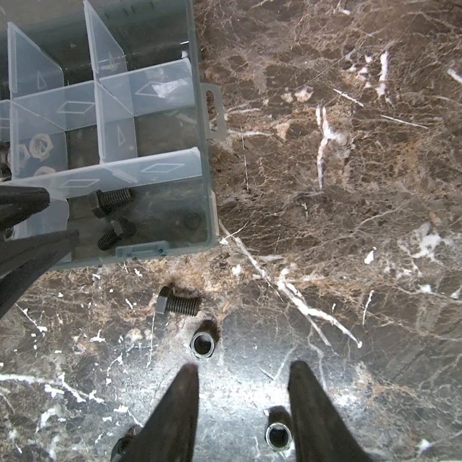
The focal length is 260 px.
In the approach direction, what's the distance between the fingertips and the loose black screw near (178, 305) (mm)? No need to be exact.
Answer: 107 mm
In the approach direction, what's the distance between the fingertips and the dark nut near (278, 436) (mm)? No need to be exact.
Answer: 54 mm
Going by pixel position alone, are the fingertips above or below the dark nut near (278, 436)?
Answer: above
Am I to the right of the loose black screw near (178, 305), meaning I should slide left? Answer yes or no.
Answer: yes
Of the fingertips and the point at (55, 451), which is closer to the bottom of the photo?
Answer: the point at (55, 451)
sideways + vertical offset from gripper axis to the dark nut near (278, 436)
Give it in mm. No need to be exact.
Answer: right: 26 mm, down: 142 mm
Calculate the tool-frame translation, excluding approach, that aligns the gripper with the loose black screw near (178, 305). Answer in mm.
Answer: left: 56 mm, down: 64 mm
